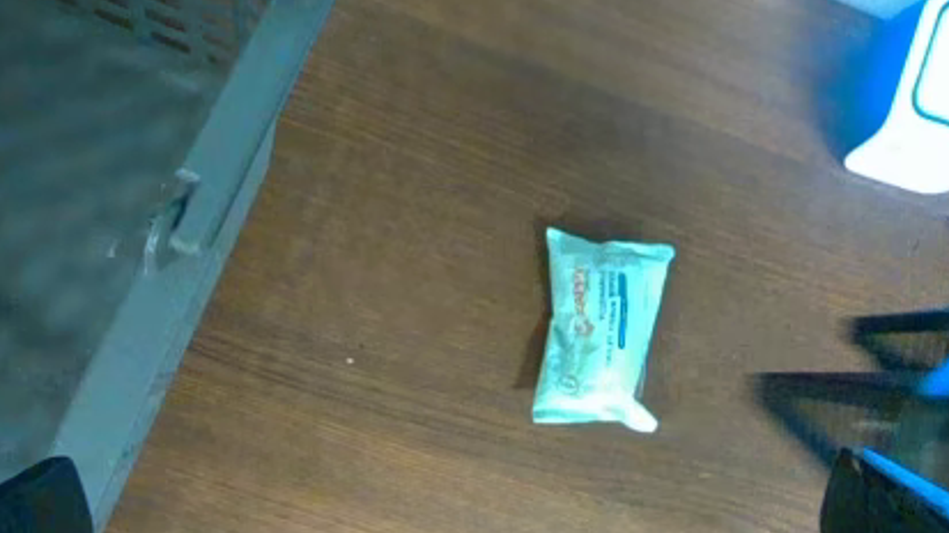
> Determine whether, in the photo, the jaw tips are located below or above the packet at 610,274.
Below
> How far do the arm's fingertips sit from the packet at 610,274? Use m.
Around 0.409 m
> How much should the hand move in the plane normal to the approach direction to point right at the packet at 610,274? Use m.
Right by 0.098 m, down by 0.169 m
